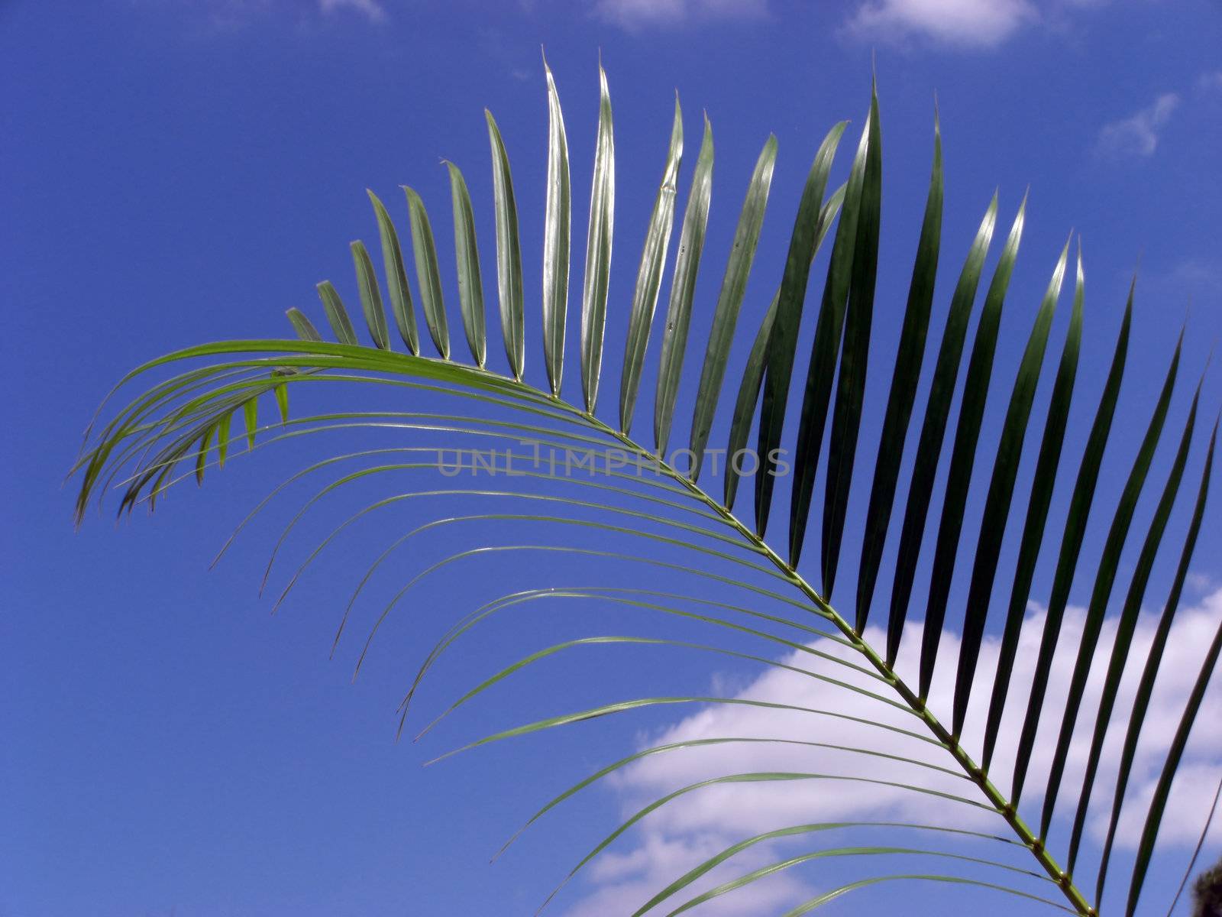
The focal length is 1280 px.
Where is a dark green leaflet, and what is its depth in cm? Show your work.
Location: (901, 388)
Endpoints: (861, 630), (934, 116)
Apparent size = sqrt((934 - 861)^2 + (630 - 116)^2) = 519 px
Real size ≈ 43.6 cm
Distance from the camera = focal length * real size / apparent size = 1280 * 43.6 / 519 = 107.5 cm
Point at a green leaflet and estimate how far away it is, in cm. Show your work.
Location: (1036, 517)
Endpoints: (985, 767), (1081, 250)
Apparent size = sqrt((1081 - 985)^2 + (767 - 250)^2) = 526 px
Real size ≈ 42.4 cm
Distance from the camera = focal length * real size / apparent size = 1280 * 42.4 / 526 = 103.2 cm
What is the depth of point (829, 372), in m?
1.12
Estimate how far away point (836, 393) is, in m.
1.12
